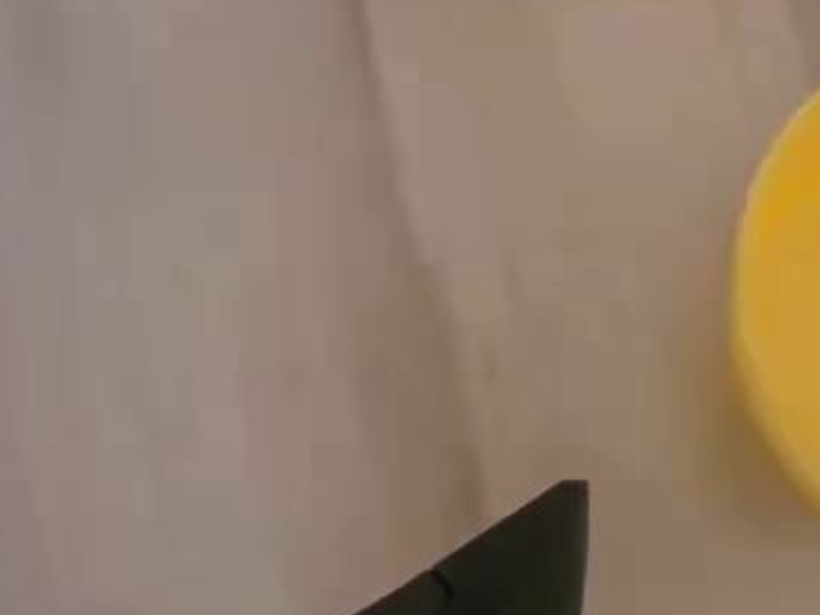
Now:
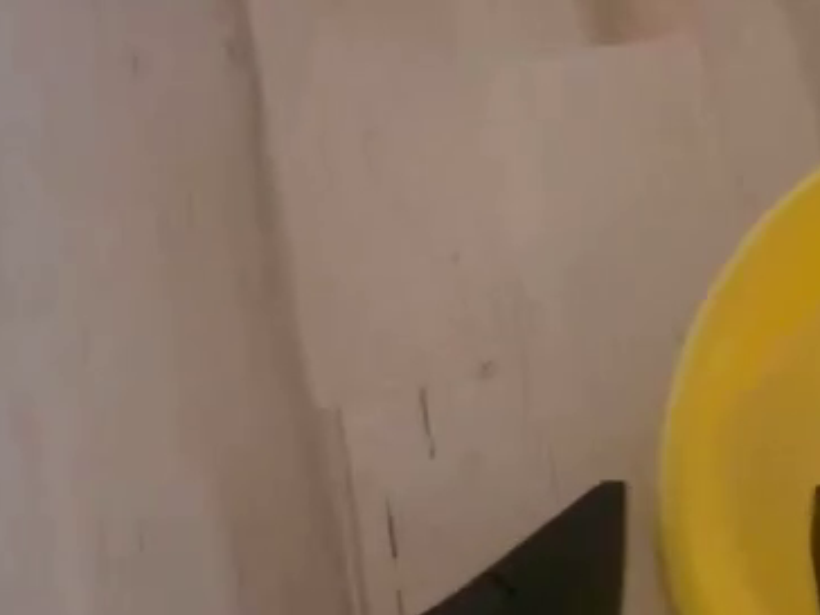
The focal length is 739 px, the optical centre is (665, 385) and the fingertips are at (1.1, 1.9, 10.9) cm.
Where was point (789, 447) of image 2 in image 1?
[799, 321]
